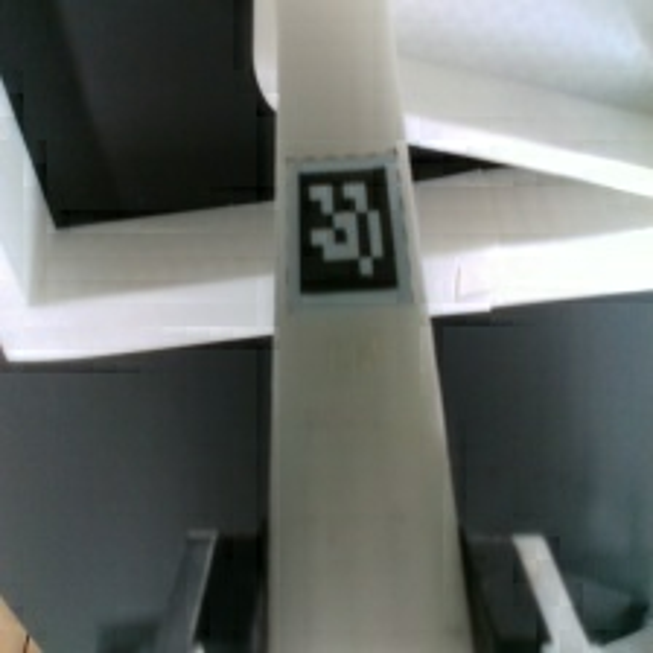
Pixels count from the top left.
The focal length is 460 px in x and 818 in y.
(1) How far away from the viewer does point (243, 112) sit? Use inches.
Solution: 7.7 inches.
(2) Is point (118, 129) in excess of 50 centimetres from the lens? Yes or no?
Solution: No.
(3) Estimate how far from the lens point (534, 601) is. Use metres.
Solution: 0.071 metres.
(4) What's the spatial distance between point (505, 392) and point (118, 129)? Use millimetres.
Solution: 219 millimetres.
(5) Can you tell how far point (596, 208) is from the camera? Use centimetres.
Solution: 19.3 centimetres.
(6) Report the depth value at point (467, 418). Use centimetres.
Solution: 28.1 centimetres.
